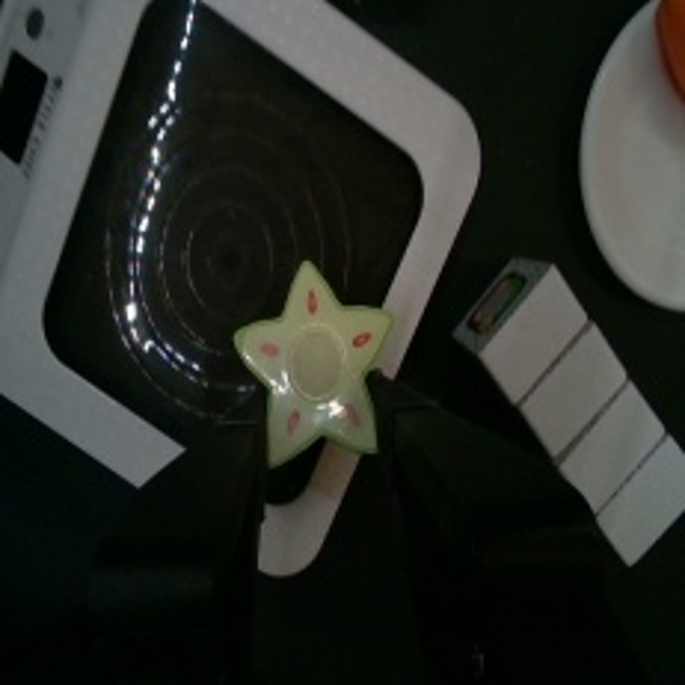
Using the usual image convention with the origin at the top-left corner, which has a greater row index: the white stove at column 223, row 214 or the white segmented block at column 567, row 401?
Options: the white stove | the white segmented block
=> the white segmented block
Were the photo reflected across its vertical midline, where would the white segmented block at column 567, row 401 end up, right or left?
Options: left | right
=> left
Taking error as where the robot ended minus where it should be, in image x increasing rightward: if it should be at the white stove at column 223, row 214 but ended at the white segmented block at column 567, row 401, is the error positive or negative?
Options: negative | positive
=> positive
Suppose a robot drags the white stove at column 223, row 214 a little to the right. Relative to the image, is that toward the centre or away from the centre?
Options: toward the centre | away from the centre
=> toward the centre
